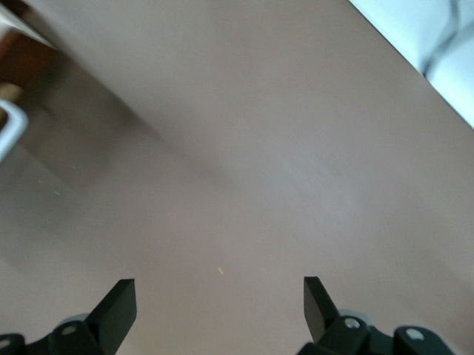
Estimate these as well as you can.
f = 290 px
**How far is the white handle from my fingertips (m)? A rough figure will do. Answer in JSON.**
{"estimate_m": 0.33}

